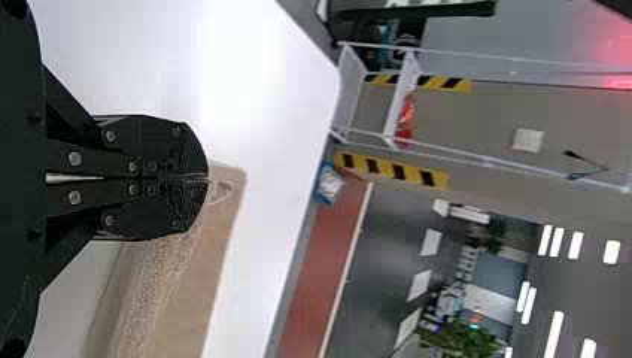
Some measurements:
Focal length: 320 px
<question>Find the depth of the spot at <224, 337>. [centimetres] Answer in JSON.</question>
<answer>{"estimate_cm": 50}</answer>
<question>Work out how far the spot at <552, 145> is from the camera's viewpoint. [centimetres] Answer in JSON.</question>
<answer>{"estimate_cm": 173}</answer>
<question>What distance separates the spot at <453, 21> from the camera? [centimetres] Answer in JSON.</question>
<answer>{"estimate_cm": 211}</answer>
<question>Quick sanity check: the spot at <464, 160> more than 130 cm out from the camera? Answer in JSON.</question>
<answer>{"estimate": true}</answer>
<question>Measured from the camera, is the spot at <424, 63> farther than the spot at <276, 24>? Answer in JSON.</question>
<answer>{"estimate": true}</answer>
